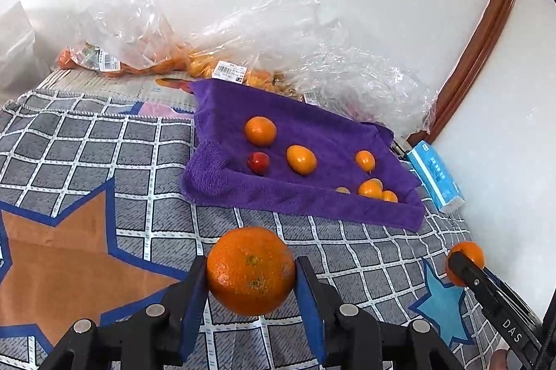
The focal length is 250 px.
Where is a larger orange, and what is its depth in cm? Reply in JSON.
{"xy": [249, 268], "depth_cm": 9.7}
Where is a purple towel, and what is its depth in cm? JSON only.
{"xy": [218, 178], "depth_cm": 21.0}
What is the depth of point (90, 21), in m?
0.20
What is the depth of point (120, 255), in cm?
16.6
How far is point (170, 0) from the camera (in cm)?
34.8
